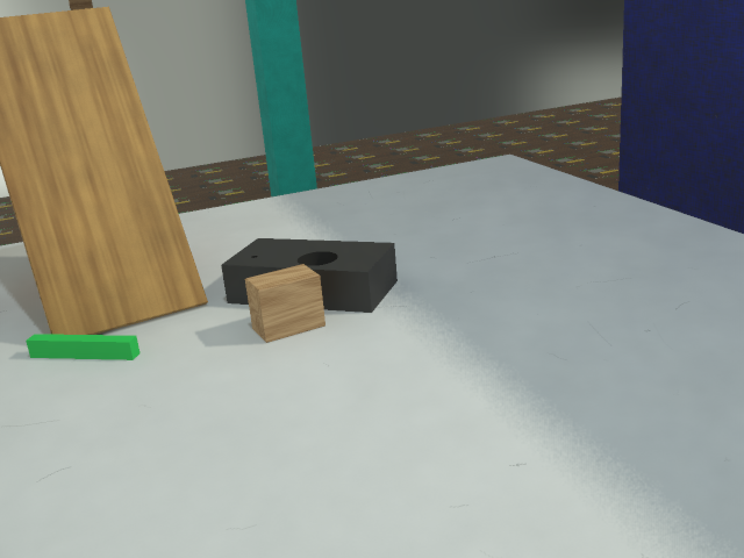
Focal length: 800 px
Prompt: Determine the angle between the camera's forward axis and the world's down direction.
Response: 69°

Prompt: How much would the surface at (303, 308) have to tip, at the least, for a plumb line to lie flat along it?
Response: 0°

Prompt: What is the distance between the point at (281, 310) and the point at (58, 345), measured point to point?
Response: 150 mm

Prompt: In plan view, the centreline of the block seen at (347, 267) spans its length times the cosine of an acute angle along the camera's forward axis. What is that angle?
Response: 69°

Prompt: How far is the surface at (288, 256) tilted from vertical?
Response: 90°

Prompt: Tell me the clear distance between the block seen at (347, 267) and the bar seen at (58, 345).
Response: 88 mm

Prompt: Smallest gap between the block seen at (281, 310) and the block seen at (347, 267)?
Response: 8 mm

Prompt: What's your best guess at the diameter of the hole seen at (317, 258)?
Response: 30 mm

